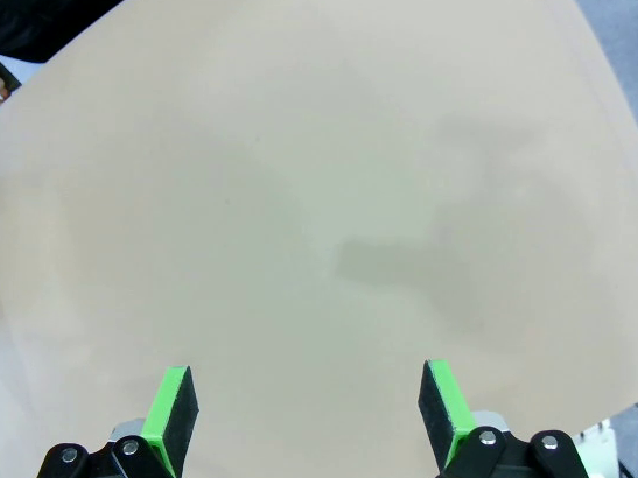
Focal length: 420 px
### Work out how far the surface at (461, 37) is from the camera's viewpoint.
12.8 inches.

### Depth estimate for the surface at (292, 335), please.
14.5 inches.

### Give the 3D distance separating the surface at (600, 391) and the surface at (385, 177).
11.4 inches.

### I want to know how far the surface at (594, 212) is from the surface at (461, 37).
7.5 inches.

